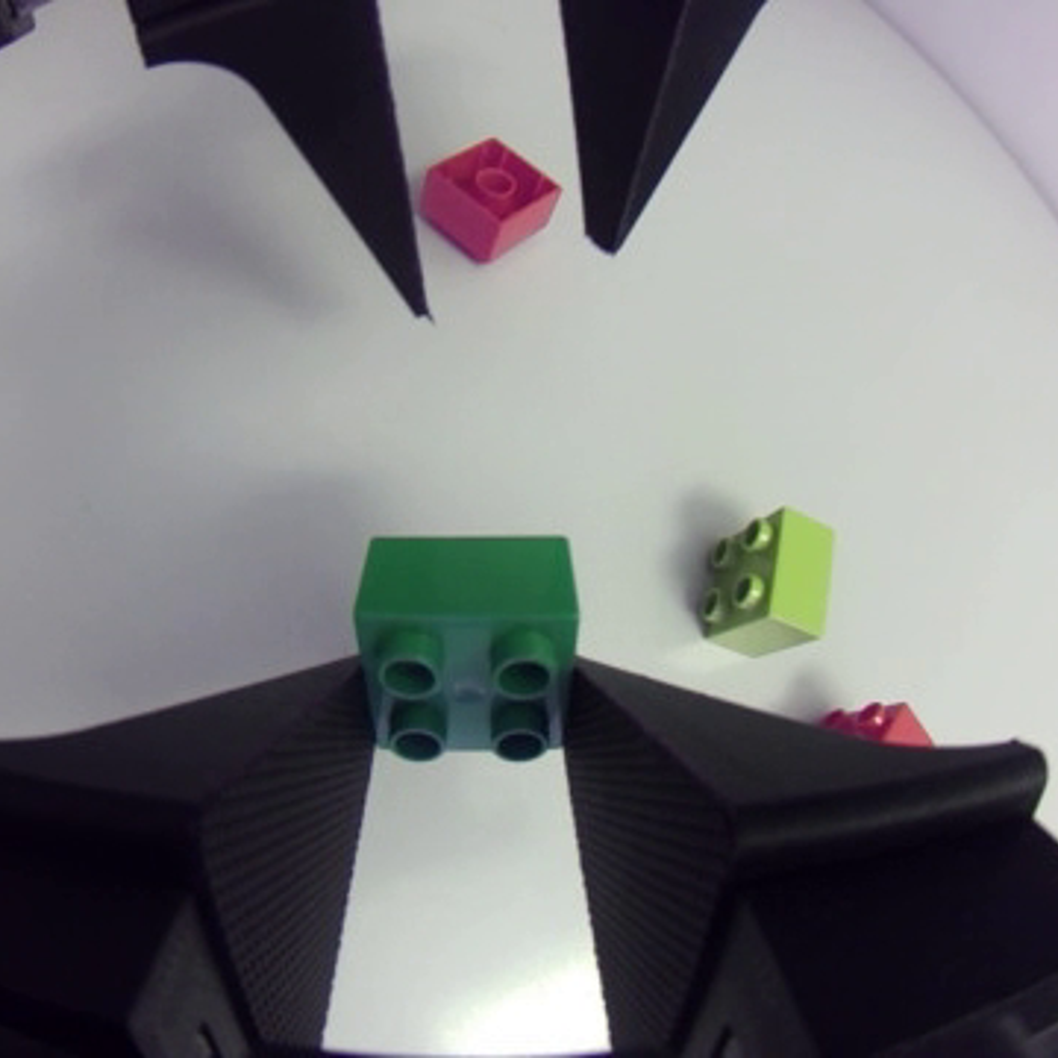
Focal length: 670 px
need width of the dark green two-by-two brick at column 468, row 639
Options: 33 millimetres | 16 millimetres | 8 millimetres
33 millimetres

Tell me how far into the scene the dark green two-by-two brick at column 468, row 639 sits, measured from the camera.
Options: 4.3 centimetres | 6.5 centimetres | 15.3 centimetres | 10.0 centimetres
10.0 centimetres

